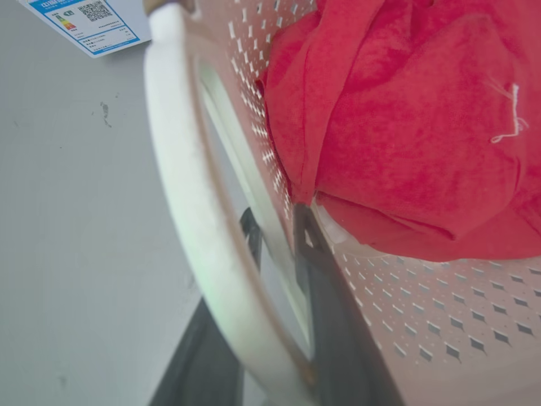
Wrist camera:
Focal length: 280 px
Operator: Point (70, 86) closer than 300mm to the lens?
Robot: no
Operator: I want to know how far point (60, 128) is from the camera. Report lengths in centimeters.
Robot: about 39.2cm
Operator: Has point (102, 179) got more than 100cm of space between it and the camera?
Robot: no
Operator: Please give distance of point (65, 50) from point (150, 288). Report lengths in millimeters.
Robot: about 403mm
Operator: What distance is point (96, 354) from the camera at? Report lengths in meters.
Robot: about 0.433m
